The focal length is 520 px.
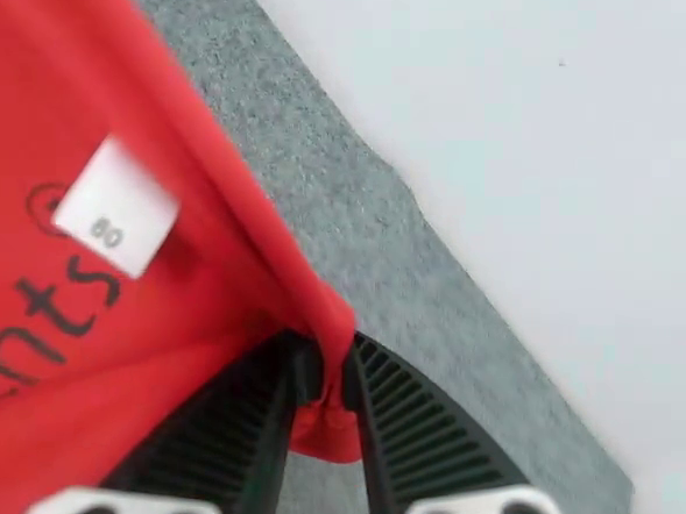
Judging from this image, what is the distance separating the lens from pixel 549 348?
0.43 m

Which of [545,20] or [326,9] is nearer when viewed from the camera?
[545,20]

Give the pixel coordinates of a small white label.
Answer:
[113,212]

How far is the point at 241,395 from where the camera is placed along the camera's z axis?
105 mm

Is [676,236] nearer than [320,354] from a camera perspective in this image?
No

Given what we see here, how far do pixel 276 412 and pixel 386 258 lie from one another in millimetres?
244

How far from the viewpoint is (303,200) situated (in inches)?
11.96

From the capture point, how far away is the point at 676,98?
10.64 inches

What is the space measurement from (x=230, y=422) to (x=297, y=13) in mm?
291

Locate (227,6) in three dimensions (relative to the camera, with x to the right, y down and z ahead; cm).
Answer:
(-6.4, -14.0, 29.7)

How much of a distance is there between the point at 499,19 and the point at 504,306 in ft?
0.72

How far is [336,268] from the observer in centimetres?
31.0

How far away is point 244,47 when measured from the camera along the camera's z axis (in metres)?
0.30

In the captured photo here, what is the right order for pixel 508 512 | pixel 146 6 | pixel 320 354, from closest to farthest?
pixel 508 512, pixel 320 354, pixel 146 6

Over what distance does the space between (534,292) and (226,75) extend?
26.9 centimetres

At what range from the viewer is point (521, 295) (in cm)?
40.5

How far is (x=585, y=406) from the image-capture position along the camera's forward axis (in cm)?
46.2

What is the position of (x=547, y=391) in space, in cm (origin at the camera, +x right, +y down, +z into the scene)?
(17.7, 11.6, 44.8)
